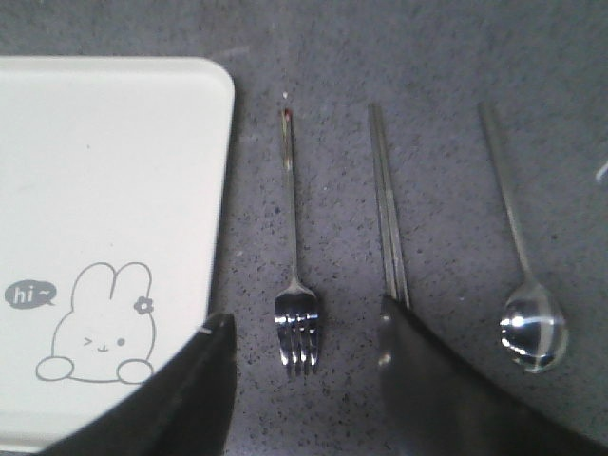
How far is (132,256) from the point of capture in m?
0.296

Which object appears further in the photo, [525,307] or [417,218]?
[417,218]

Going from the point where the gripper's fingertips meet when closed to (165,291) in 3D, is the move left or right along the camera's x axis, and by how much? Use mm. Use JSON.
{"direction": "left", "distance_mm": 85}

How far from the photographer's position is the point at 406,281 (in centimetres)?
28.2

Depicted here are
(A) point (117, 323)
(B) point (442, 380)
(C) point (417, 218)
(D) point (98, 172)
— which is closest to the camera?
(B) point (442, 380)

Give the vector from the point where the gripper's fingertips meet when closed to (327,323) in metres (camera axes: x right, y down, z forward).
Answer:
(0.012, 0.031, 0.158)

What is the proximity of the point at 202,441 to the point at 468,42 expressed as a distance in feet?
1.169

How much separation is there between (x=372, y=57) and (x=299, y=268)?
0.176 meters

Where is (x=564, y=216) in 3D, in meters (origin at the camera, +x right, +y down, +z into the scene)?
(0.166, -0.001, 0.296)

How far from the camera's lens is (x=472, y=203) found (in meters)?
0.303

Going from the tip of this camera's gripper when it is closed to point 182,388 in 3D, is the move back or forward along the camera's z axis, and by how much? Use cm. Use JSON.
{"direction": "back", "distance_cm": 3.7}

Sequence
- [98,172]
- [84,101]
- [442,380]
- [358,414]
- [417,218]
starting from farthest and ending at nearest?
[84,101] > [98,172] > [417,218] > [358,414] > [442,380]

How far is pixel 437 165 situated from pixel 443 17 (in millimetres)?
137

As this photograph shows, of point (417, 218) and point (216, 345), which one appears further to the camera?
point (417, 218)

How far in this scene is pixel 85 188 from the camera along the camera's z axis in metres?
0.317

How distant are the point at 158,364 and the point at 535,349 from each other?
212 millimetres

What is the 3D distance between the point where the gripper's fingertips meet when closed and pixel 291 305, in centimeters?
16.1

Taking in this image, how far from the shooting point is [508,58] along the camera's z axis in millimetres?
350

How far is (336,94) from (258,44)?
78 millimetres

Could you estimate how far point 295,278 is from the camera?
0.282 m

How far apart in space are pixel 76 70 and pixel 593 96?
1.238ft

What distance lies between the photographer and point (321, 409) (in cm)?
25.7

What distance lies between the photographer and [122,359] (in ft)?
0.885

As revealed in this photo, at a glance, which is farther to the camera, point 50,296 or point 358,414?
point 50,296

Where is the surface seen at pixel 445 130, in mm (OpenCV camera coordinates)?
(100, -60, 326)

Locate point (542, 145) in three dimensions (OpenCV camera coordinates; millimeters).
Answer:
(163, -48, 318)

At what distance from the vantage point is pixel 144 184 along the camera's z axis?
1.039ft
